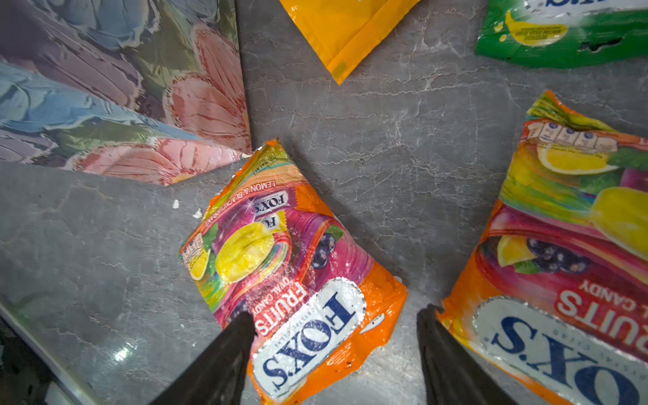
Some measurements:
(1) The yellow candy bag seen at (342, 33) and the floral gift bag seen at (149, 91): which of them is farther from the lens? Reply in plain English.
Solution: Comparing how far the yellow candy bag seen at (342, 33) and the floral gift bag seen at (149, 91) are from the camera, the farther is the yellow candy bag.
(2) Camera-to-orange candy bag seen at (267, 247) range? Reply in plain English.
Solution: Along the camera's viewing axis, the orange candy bag seen at (267, 247) is 15.4cm out.
